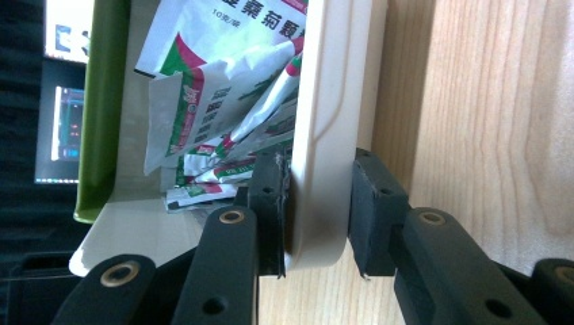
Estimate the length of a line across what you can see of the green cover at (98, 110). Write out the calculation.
Physical size: about 1.8 cm
Endpoints: (84, 109), (119, 112)
Size in pixels = sqrt((119 - 84)^2 + (112 - 109)^2) = 35 px
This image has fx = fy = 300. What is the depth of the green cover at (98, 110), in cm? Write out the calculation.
Distance = focal length * physical size / size in pixels = 300 * 1.8 / 35 = 15.4 cm
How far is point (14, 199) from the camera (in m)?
1.599
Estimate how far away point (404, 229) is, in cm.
7.1
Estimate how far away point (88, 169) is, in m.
0.150
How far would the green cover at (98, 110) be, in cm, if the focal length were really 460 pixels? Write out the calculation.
Distance = focal length * physical size / size in pixels = 460 * 1.8 / 35 = 23.7 cm
